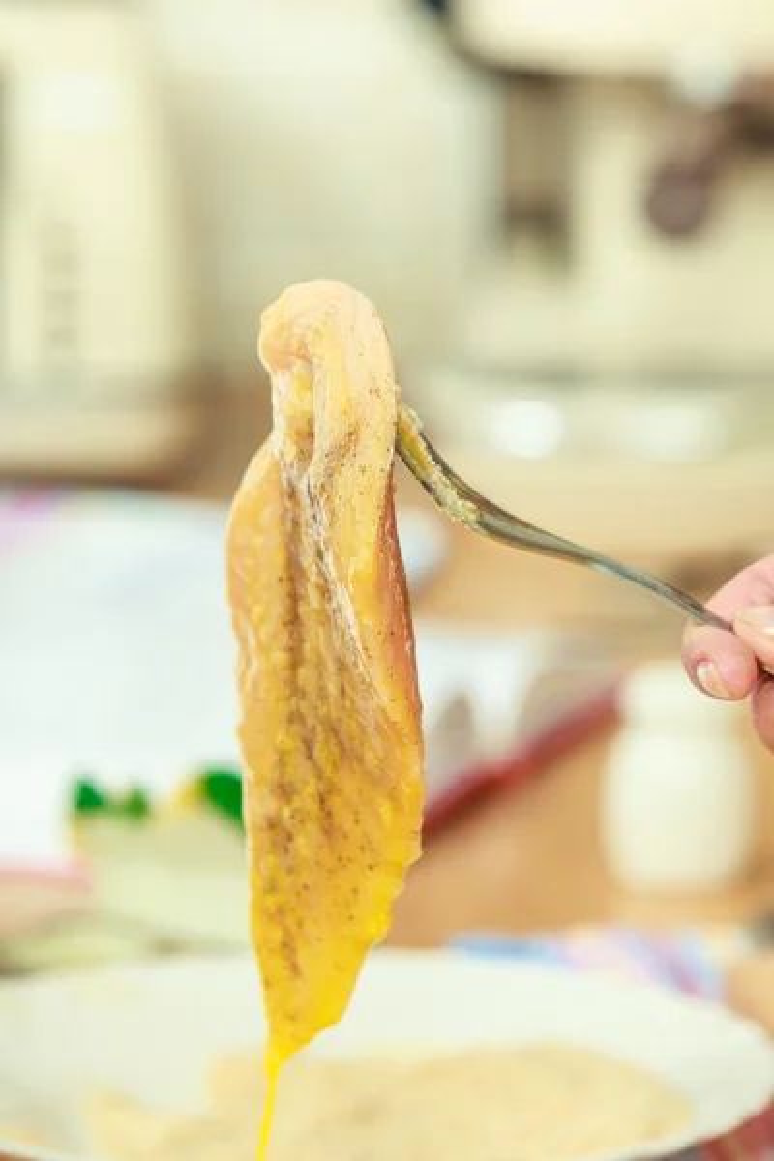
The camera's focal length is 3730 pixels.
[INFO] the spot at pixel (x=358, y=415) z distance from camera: 1.012 metres
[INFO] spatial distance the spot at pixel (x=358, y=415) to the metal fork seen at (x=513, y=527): 0.060 metres
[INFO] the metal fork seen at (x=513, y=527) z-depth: 1.041 metres
